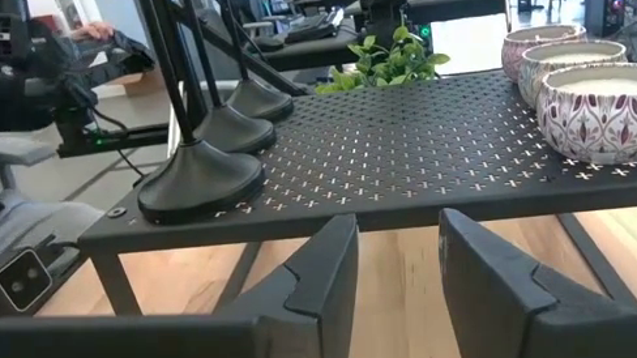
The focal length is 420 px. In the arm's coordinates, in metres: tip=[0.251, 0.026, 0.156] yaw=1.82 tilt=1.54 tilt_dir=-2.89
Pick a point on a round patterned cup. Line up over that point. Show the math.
Round patterned cup: pixel (610, 105)
Where the gripper would land: (415, 333)
Offset right in the image ≈ 0.097 m
Offset up in the image ≈ 0.082 m
Image right, in the arm's axes = (cos(yaw), sin(yaw)) = (cos(1.82), sin(1.82)) = (-0.247, 0.969)
Image up, in the arm's axes = (-sin(yaw), cos(yaw)) = (-0.969, -0.247)
Move = offset right * image right + offset up * image up = 0.097 * (-0.247, 0.969) + 0.082 * (-0.969, -0.247) = (-0.103, 0.074) m
Goal = tip + move = (0.251, 0.026) + (-0.103, 0.074) = (0.148, 0.100) m
Distance to move = sqrt((-0.103)^2 + 0.074^2) = 0.127 m
Lined up already (within 0.02 m)? 0.127 >= 0.02, so no
